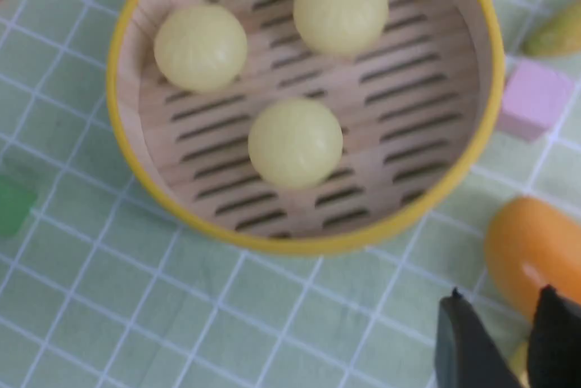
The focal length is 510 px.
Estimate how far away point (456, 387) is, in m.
0.084
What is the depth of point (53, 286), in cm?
36.9
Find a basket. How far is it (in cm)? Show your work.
Position in the image: (411, 96)
Opposite edges: (114, 127), (492, 127)
Size in pixels = 492 - 114 = 378 px
Physical size ~ 21.3 cm
Depth = focal length * physical size / size in pixels = 510 * 21.3 / 378 = 28.7 cm
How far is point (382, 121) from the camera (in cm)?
33.9
